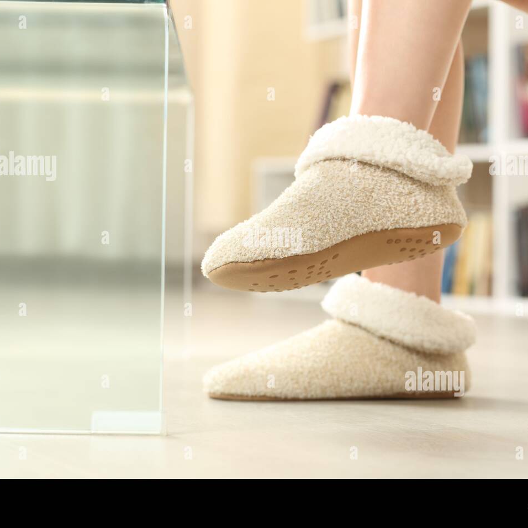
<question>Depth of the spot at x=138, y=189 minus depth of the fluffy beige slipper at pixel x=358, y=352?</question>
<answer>Roughly -0.198 meters</answer>
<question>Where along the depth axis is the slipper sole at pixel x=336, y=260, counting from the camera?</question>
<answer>Roughly 1.165 meters</answer>
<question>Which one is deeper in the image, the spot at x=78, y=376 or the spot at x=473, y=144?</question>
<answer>The spot at x=473, y=144</answer>
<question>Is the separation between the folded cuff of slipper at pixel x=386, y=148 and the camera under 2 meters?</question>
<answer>Yes</answer>
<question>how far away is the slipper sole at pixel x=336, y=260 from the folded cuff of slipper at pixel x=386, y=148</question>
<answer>Roughly 0.114 meters</answer>
